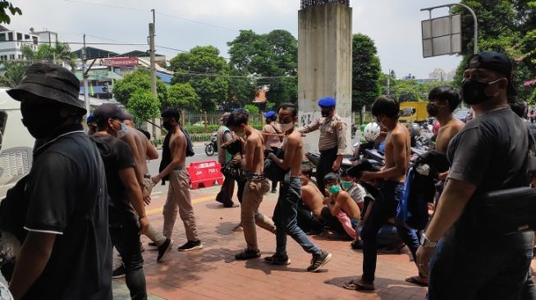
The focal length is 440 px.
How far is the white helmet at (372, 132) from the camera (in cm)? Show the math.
Edges: (371, 122), (371, 141)
Actual span ≈ 29.9 cm
Apparent span = 141 − 122 = 19 px
Distance from the camera = focal length × actual span / apparent span = 440 × 29.9 / 19 = 692.4 cm
